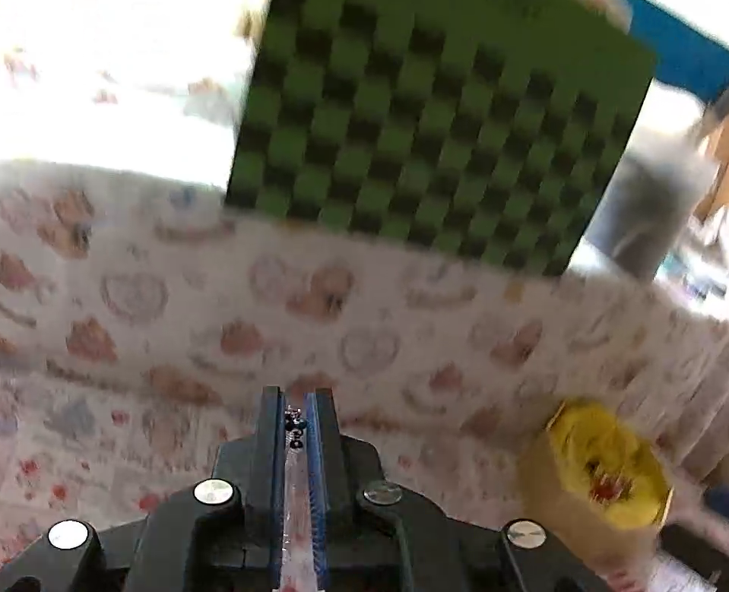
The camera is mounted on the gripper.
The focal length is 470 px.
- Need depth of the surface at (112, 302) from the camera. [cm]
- 21.5 cm
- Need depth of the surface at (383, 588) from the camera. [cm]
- 7.1 cm
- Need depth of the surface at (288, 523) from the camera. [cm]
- 21.9 cm
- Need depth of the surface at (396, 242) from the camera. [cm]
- 20.4 cm
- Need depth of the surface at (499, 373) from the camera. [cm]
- 29.5 cm
